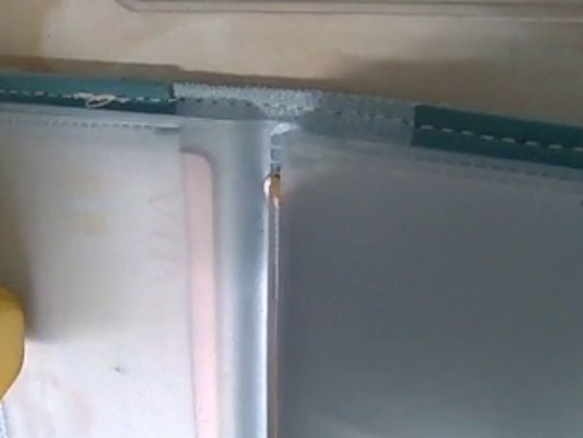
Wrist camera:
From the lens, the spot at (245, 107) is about 119 mm away.
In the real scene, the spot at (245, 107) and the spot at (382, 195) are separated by 28 mm, point to point.
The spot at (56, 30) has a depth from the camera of 133 mm.
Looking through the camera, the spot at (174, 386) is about 134 mm away.
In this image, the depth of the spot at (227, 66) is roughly 122 mm.
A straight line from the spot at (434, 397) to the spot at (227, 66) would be 62 mm long.
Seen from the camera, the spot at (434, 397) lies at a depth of 105 mm.
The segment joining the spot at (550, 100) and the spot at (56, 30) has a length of 84 mm.
